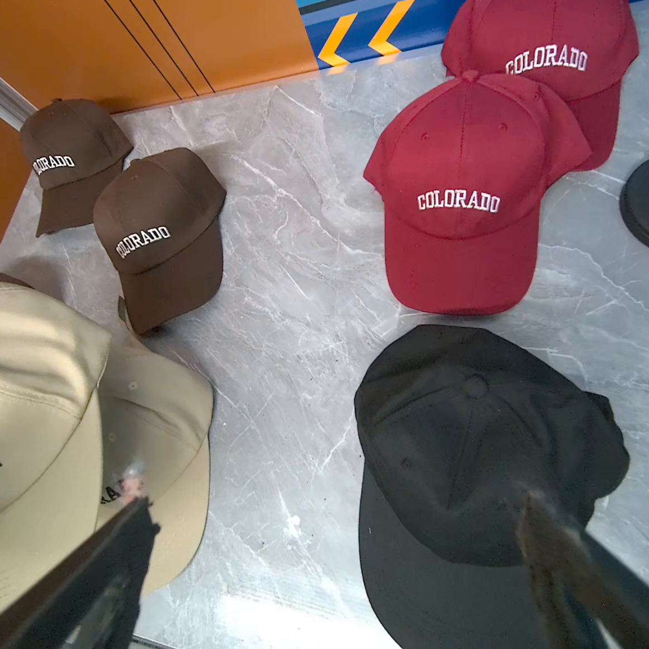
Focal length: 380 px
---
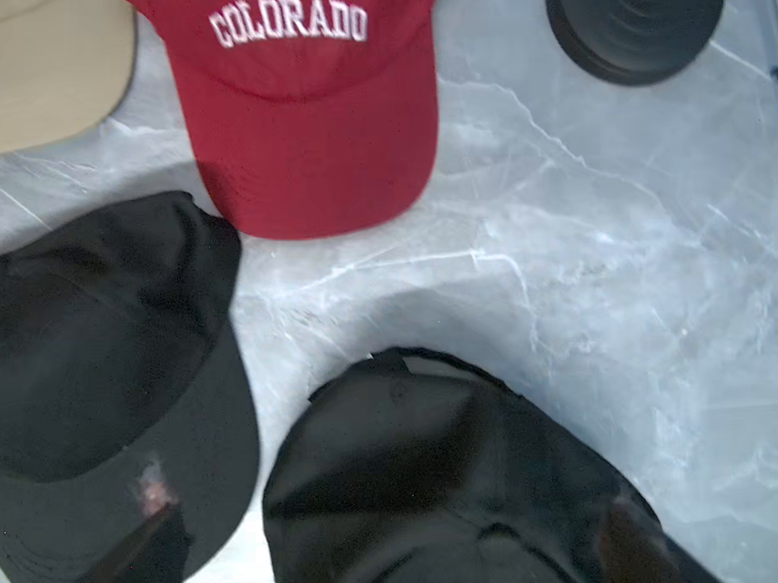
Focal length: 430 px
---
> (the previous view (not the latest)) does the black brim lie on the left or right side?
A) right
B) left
A
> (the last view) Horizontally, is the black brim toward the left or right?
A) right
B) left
B
